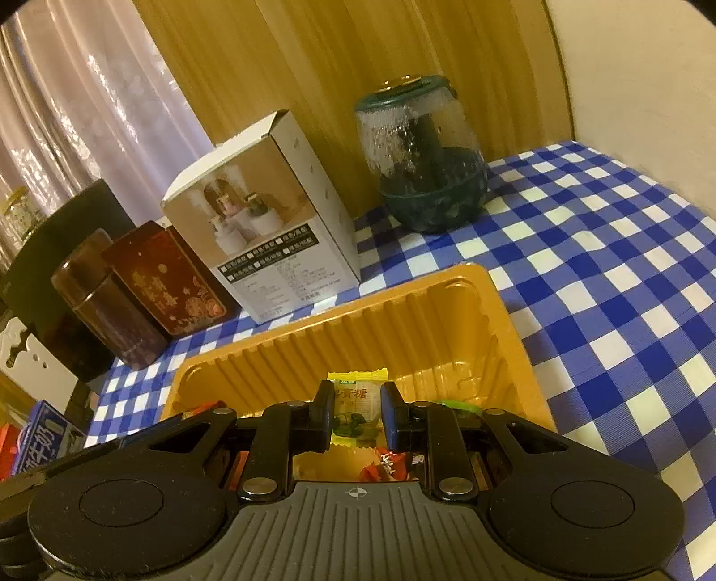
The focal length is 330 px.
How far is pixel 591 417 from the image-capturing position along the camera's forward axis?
0.169 meters

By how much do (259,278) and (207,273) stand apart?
9.4 cm

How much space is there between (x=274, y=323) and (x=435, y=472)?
335 millimetres

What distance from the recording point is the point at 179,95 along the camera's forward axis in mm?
922

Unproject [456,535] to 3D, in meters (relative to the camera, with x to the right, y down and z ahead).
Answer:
(0.016, 0.037, 0.043)

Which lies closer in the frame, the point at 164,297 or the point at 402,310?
the point at 402,310

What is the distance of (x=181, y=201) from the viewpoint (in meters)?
0.272

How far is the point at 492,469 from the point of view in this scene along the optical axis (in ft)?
0.231

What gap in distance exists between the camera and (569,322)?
22.2cm

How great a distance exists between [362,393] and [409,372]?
0.127 metres

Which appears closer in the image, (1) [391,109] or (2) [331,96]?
(1) [391,109]

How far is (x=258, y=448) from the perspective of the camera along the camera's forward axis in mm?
70

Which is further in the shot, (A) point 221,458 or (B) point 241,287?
(B) point 241,287

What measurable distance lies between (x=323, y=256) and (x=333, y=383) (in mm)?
212

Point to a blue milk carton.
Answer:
[42,437]

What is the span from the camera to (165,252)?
0.340 meters

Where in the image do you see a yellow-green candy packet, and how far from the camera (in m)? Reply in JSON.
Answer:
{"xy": [356, 409], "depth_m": 0.129}

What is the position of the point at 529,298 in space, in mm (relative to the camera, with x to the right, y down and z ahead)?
(143, -9, 256)

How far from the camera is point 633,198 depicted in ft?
0.901
